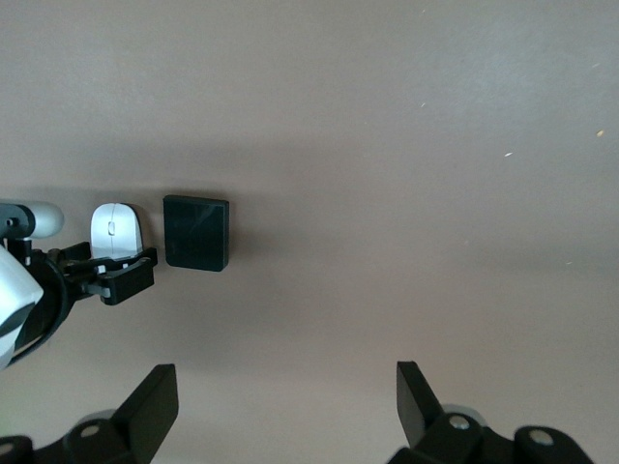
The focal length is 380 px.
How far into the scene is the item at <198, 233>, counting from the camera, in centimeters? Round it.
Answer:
It's about 42 cm away.
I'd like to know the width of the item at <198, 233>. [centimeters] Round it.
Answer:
About 7 cm, judging by the image.
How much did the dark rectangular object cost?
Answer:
I can't tell its price from the photo.
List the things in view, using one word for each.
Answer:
Mouse, box, robot, gripper, surface
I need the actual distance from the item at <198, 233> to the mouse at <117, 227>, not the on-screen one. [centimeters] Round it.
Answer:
Approximately 9 cm.
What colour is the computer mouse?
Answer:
White
